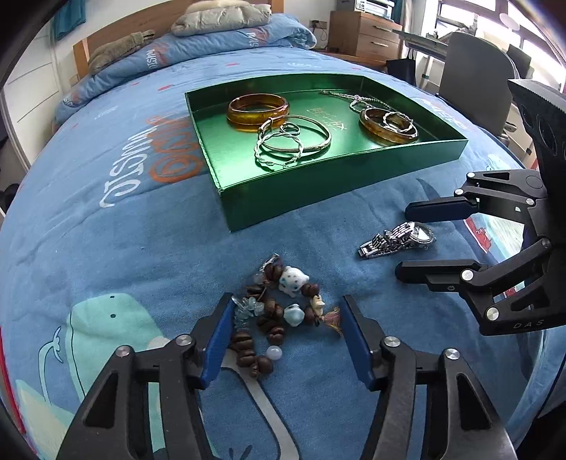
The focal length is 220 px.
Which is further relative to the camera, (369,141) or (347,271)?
(369,141)

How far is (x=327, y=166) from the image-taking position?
0.12 m

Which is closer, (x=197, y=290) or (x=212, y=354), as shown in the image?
(x=212, y=354)

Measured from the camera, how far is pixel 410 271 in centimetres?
11.5

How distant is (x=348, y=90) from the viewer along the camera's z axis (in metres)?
0.30

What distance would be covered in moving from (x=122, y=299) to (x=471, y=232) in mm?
273

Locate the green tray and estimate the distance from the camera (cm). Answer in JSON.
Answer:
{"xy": [318, 191], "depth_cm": 13.9}

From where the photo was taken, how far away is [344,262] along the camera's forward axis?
126 mm

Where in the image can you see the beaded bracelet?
(276, 311)

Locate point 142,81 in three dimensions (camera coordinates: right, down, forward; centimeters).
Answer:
(-55.4, -60.7, 51.9)

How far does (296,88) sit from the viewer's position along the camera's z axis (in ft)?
0.89

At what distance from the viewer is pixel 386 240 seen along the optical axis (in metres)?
0.13

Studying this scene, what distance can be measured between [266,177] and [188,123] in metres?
0.19

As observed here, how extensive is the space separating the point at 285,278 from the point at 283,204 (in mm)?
49

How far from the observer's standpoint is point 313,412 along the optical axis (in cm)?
8.4

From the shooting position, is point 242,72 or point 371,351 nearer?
point 371,351

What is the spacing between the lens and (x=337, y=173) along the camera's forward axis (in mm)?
133

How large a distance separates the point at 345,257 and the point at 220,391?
103 millimetres

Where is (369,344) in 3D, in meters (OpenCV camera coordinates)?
(0.031, 0.040, 0.073)
